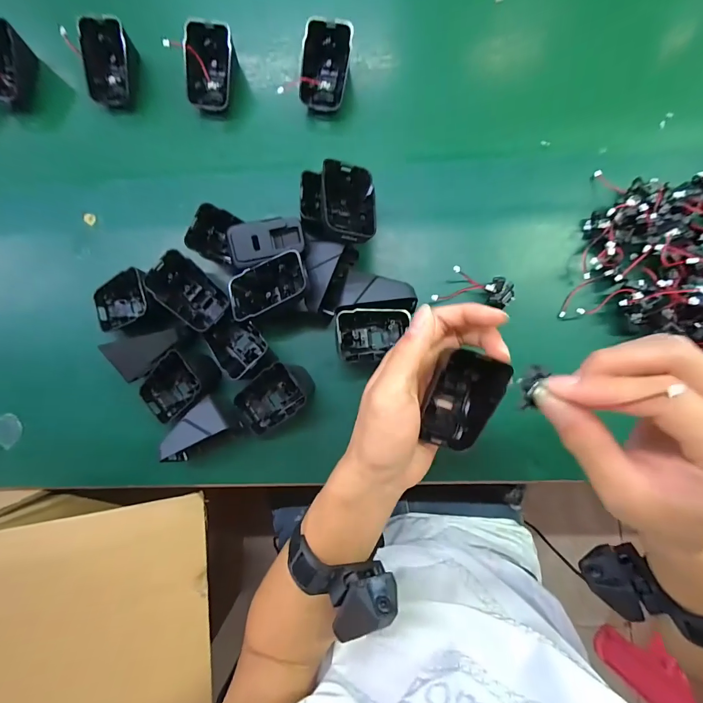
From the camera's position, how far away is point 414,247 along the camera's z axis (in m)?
1.277

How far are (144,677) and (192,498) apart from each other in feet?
0.468

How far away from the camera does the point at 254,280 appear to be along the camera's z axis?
31.3 cm

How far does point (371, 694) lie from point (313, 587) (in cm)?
10.2

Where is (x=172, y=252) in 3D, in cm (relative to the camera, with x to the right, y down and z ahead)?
(-15.4, -8.5, 31.3)

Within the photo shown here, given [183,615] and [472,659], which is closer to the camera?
[472,659]

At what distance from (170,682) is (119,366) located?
0.270 meters

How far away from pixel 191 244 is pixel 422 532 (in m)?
0.374

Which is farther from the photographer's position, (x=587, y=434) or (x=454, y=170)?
(x=454, y=170)

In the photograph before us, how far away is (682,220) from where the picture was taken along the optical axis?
0.286m

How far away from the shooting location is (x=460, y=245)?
50.55 inches

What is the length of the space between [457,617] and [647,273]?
1.098 feet

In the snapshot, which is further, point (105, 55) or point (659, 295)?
point (105, 55)

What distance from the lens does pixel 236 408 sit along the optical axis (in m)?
0.328

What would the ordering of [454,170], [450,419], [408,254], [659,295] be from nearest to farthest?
[450,419] < [659,295] < [454,170] < [408,254]

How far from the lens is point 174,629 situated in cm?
31.5

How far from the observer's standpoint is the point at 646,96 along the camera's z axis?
83.2 centimetres

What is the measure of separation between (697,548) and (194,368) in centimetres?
35.0

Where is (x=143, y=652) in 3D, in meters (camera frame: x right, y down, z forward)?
(-0.178, 0.257, 0.311)

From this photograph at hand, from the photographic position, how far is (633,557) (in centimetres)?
27.2

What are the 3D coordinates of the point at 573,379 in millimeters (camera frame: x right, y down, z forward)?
(109, 14, 178)

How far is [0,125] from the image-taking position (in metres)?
0.383

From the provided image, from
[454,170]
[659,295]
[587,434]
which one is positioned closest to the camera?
[587,434]
